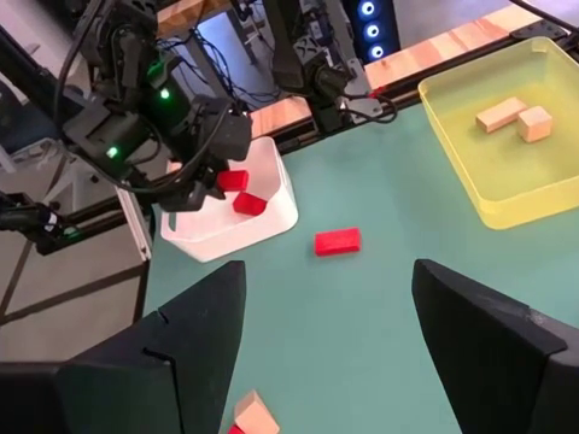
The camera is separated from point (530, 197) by 0.412 m.
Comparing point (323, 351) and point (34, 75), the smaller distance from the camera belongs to point (323, 351).
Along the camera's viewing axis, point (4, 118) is 2.142 m out.
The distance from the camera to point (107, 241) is 2.210 m.
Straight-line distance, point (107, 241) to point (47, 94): 1.809 m.
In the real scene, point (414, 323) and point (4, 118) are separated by 2.477 m, point to point.
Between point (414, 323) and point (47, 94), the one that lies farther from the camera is point (47, 94).
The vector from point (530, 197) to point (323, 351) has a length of 0.287 m.
